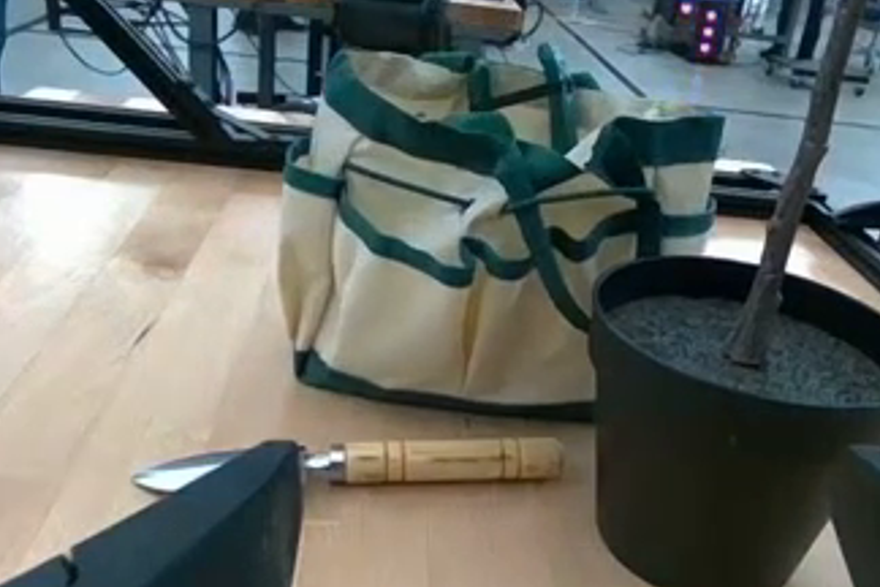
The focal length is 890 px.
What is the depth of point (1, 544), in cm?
30.2
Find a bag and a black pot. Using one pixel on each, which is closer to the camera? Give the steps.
Bag: at (490, 180), depth ≈ 35.2 cm
Black pot: at (712, 452), depth ≈ 28.6 cm
Compare the depths: 28.6 < 35.2
Closer to the camera: black pot
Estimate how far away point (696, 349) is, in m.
0.323
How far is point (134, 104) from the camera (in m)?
0.724
